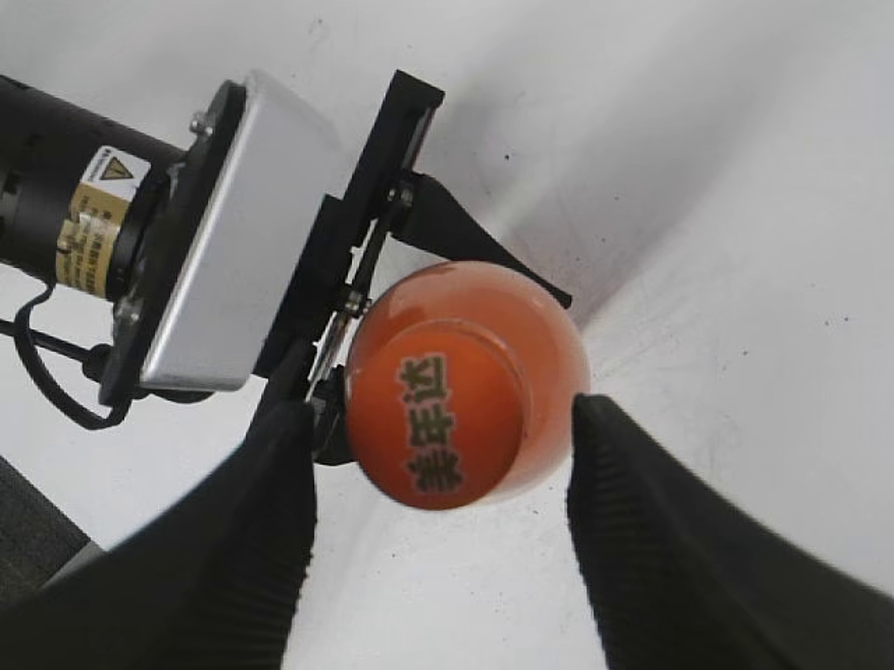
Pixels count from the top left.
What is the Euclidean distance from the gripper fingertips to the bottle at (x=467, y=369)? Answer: 0.021 meters
